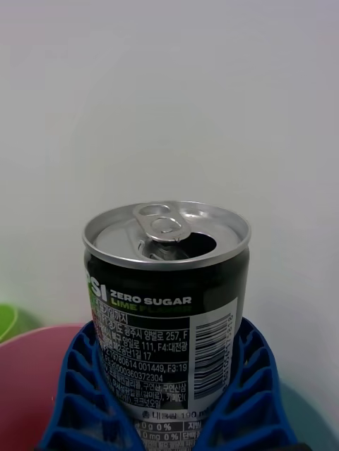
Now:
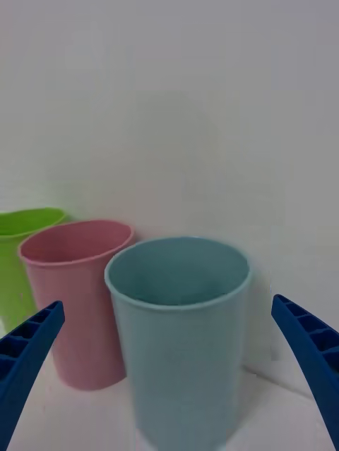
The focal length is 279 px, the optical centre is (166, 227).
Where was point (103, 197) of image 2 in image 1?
[65, 283]
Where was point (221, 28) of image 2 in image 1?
[209, 17]
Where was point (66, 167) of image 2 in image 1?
[11, 244]
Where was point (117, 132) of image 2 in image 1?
[70, 194]
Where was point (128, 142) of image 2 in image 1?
[87, 207]
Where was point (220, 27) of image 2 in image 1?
[207, 15]
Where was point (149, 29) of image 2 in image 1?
[93, 40]
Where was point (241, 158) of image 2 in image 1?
[270, 222]
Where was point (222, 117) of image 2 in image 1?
[229, 159]
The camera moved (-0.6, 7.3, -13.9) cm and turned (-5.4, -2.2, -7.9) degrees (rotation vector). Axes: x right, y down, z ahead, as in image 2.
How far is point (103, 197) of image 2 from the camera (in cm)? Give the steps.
Same point in image 1: (65, 283)
Lens distortion: small
Without the rotation = (65, 283) rotated by (5.4, 2.2, 7.9) degrees = (73, 242)
Shift in y = 242 - 197 = 45 px
Pixels from centre = 242 - 227 = 15 px
Depth = (focal length * move down - pixels from centre * move ahead) / shift = (279 * 7.3 - 15 * (-13.9)) / 45 = (2036.7 - (-208.5)) / 45 = 2245.2 / 45 = 49.9 cm
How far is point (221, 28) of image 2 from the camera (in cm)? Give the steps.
Same point in image 1: (209, 17)
Lens distortion: too large to triangulate
Depth ≈ 30.5 cm
